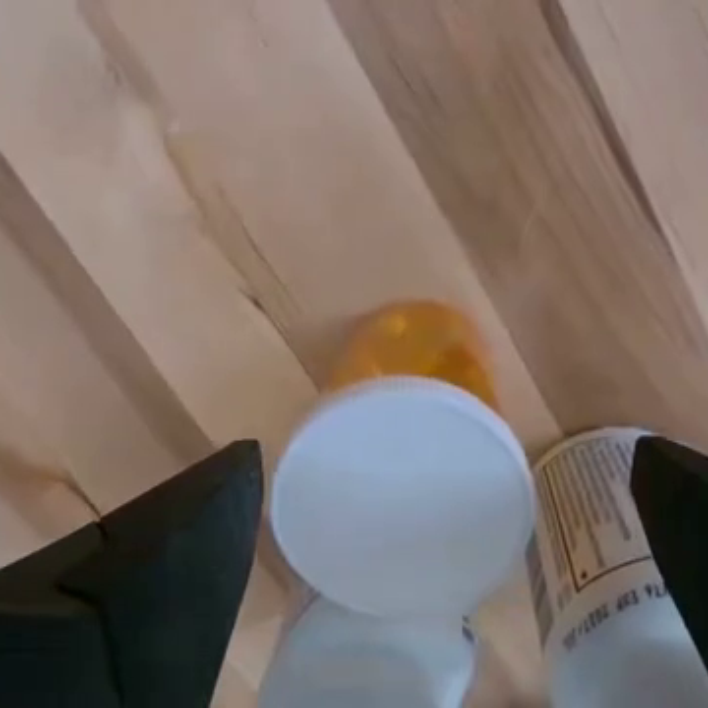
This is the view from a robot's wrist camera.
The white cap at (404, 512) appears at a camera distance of 102 millimetres.
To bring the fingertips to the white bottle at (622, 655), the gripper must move 30 millimetres to the right, 33 millimetres down and 10 millimetres back.
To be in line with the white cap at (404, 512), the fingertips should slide 9 millimetres to the left.
